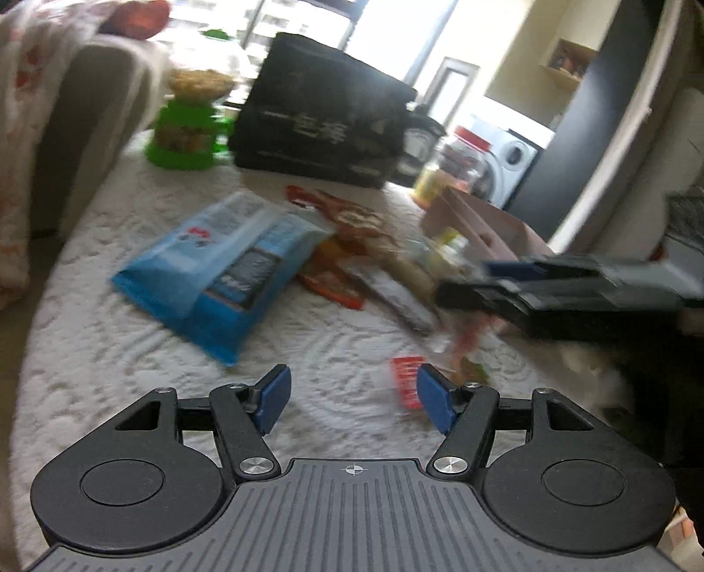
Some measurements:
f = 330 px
The point at (371, 389) is how far from the camera?
A: 28 cm
B: 9 cm
C: 13 cm
D: 19 cm
D
How much distance separates the camera from the point at (302, 135)?
A: 67 cm
B: 35 cm
C: 19 cm
D: 10 cm
B
What is the Euclidean distance between the point at (329, 401) and the point at (358, 128)?
A: 23 cm
B: 52 cm
C: 35 cm
C
When you look at this picture and think about how far things are from the camera, which would you say is nearer, the point at (122, 293) or the point at (358, 128)?
A: the point at (122, 293)
B: the point at (358, 128)
A
How do the point at (329, 401) and the point at (494, 376) compare, which is closer to the camera?
A: the point at (494, 376)
B: the point at (329, 401)
B
Now find how far the point at (371, 389) is from the point at (546, 229).
A: 162 cm
B: 345 cm
A
Compute the norm of the vector from the point at (122, 293) to the point at (302, 135).
A: 44 cm
B: 28 cm
B
